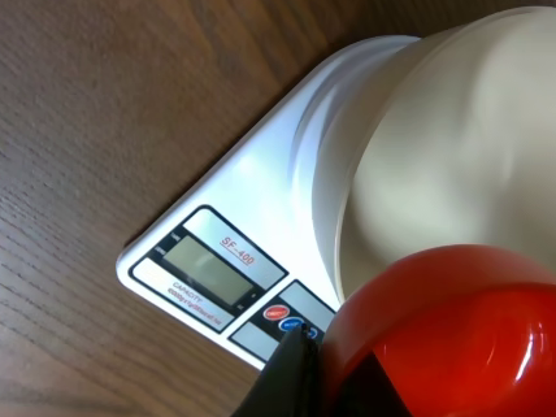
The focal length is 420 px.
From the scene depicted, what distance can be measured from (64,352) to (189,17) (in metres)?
0.188

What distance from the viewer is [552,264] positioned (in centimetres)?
21.8

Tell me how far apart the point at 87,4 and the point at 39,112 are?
52 mm

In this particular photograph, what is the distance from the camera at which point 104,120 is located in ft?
0.682

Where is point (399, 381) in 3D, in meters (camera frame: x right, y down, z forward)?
(0.030, 0.042, 0.100)

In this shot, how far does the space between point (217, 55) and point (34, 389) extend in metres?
0.205

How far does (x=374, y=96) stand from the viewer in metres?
0.152

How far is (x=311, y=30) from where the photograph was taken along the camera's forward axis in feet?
0.727

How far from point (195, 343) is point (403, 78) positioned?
0.204 metres

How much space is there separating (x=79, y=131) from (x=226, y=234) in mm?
84

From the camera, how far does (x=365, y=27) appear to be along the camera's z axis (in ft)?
0.754

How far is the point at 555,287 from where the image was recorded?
0.256 feet

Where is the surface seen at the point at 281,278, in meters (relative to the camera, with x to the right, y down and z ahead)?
(0.003, 0.041, 0.247)

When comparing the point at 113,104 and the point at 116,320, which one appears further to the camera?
the point at 116,320

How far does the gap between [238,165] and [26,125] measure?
0.094 metres

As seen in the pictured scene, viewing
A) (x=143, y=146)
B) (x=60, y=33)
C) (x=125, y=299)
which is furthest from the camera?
(x=125, y=299)

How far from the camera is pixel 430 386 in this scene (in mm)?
101

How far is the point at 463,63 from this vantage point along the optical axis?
0.644ft

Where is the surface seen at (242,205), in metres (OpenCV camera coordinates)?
(-0.018, -0.001, 0.222)

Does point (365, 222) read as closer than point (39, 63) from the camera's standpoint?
No

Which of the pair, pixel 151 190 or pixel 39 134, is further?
pixel 151 190

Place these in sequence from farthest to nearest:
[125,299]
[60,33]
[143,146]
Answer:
[125,299], [143,146], [60,33]

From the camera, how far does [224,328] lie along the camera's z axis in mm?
254
